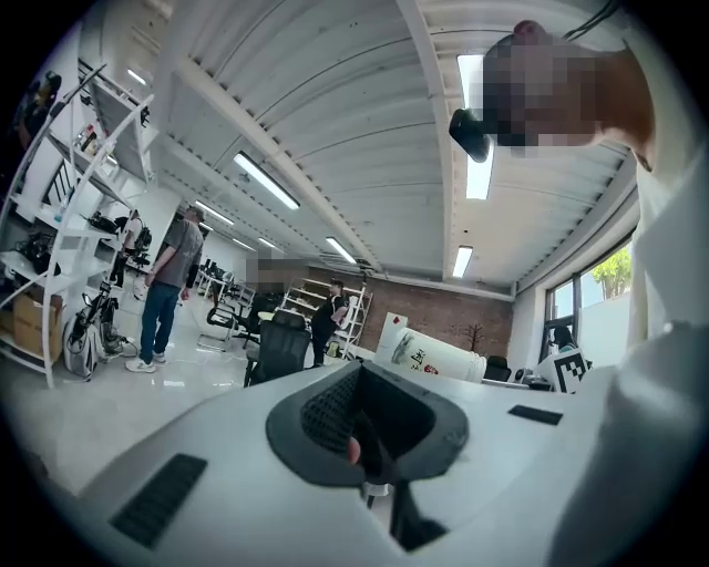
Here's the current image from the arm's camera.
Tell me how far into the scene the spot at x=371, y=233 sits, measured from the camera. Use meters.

3.422 meters

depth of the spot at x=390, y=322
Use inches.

159.9 inches

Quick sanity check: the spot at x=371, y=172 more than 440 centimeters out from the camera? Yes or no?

No

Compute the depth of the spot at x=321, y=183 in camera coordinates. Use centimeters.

233.8 centimeters

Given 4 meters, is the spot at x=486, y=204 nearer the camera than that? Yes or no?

Yes

